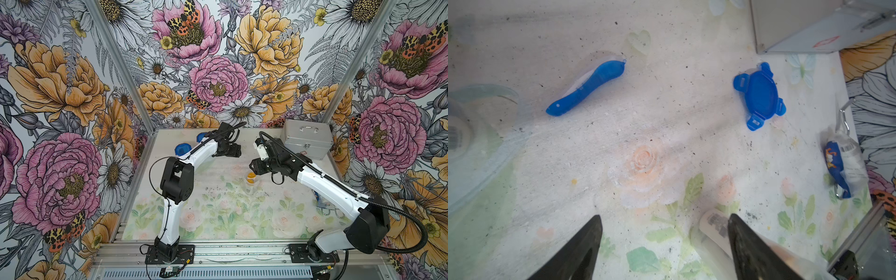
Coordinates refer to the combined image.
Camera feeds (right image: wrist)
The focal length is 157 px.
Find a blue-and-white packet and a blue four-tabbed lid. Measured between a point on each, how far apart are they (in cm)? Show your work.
Blue-and-white packet: at (840, 166), depth ≈ 35.5 cm
Blue four-tabbed lid: at (759, 95), depth ≈ 29.1 cm
Difference across the image ≈ 26.1 cm
Depth difference = 35.5 − 29.1 = 6.4 cm
Total distance = √(difference across the image² + depth difference²) = √(26.1² + 6.4²) = 26.9 cm
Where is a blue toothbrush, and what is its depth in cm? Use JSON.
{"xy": [586, 87], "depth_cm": 18.6}
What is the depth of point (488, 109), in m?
0.16
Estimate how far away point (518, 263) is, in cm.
16.9
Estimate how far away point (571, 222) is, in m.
0.19
